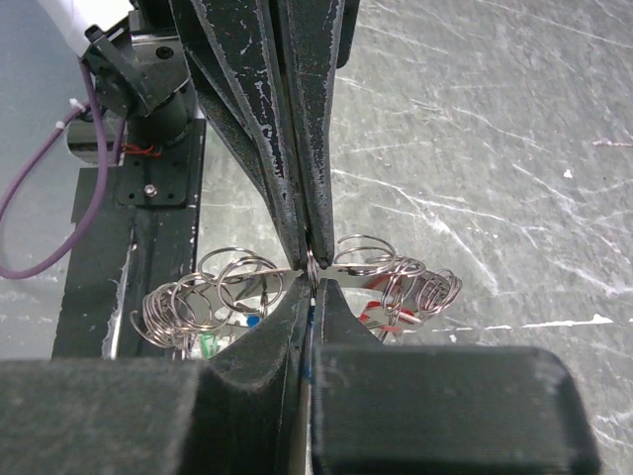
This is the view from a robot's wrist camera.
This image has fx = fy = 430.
[request] Tell me the distance from the viewpoint to point (x=477, y=274). I need it in cm. Roughly is fine. Reply in plain English.
[reply] Seen from the camera, point (x=477, y=274) lies at a depth of 45 cm.
[request] How far is point (x=238, y=435) from where the picture was taken? I need it in cm. Roughly is fine. Reply in plain English.
[reply] Seen from the camera, point (x=238, y=435) lies at a depth of 5 cm.
[request] Is point (x=173, y=114) more remote from the camera than point (x=293, y=119)? Answer yes or no.
[reply] Yes.
